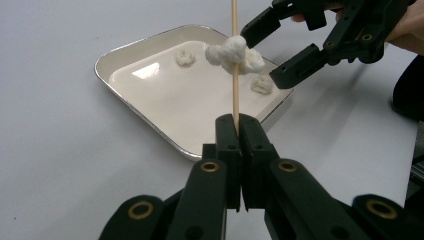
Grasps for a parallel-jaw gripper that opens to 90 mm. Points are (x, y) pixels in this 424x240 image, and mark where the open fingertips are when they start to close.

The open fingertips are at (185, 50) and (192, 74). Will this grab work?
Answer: Yes

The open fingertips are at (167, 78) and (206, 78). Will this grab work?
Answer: No

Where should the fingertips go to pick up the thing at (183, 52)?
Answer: [[166, 59], [204, 63]]

